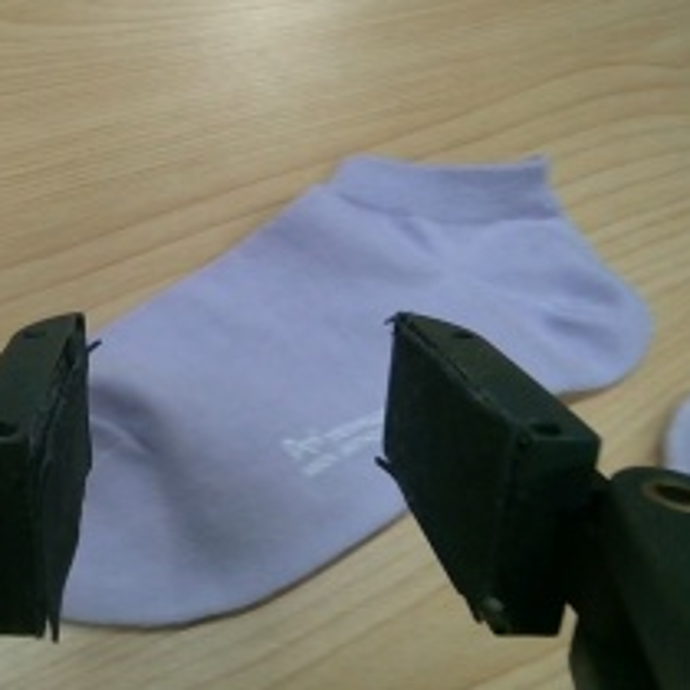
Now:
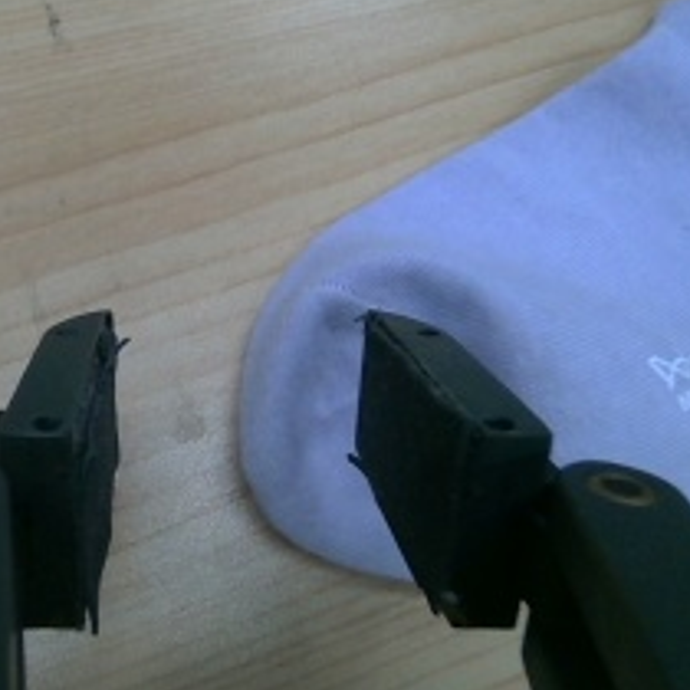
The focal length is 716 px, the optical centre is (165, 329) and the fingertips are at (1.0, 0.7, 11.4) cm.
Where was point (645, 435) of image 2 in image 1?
[272, 498]
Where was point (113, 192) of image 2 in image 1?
out of view
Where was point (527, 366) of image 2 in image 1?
[183, 452]
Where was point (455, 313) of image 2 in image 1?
[132, 416]
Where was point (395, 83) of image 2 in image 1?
[133, 232]
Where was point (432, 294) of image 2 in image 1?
[116, 402]
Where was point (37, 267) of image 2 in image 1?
out of view
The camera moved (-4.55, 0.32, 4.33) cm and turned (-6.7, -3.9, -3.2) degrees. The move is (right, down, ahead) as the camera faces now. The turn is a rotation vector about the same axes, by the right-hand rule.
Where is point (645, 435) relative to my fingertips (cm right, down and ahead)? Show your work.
Match in image 1: (272, 498)
Lens distortion: small
Corrected for the turn = (272, 498) rotated by (6.7, 3.9, 3.2) degrees = (312, 420)
Disparity in x = 312 - 645 = -333 px
Pixels from centre = 312 - 165 = 147 px
Depth = (focal length * move right - pixels from centre * move ahead) / disparity = (716 * (-4.55) - 147 * 4.33) / (-333) = (-3257.8 - 636.51) / (-333) = -3894.31 / (-333) = 11.7 cm
Right of the camera = (x - centre x) * depth / focal length = (645 - 165) * 11.7 / 716 = 7.8 cm
Down from the camera = (y - centre y) * depth / focal length = (435 - 329) * 11.7 / 716 = 1.7 cm
Offset = (right, down, depth) - fingertips = (7.8, 1.7, 11.7) - (1.0, 0.7, 11.4) = (6.8, 1.0, 0.3) cm
Between the fingers? no
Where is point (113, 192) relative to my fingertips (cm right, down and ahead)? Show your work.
Match in image 1: out of view, so can't triangulate
Depth ≈ 14.8 cm
Right of the camera = (x - centre x) * depth / focal length = (113 - 165) * 14.8 / 716 = -1.1 cm
Down from the camera = (y - centre y) * depth / focal length = (192 - 329) * 14.8 / 716 = -2.8 cm
Offset = (right, down, depth) - fingertips = (-1.1, -2.8, 14.8) - (1.0, 0.7, 11.4) = (-2.1, -3.5, 3.4) cm
Between the fingers? no
